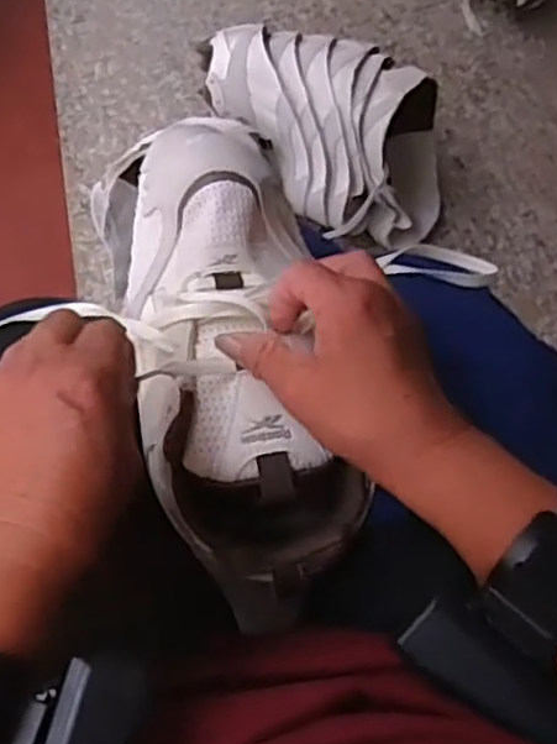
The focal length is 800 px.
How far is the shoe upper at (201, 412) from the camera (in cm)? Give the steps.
Edge pixels: (165, 128), (296, 622)
Actual span ≈ 28.2 cm
Span in pixels = sqrt((296 - 165)^2 + (622 - 128)^2) = 511 px
Depth = focal length * actual span / span in pixels = 800 * 28.2 / 511 = 44.1 cm
